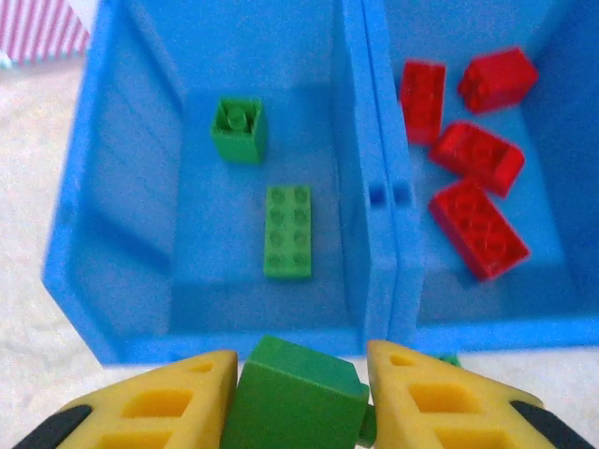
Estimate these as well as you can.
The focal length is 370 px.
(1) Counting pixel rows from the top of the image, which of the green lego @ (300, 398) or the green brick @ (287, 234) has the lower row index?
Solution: the green brick
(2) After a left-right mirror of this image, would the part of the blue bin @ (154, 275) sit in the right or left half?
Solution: right
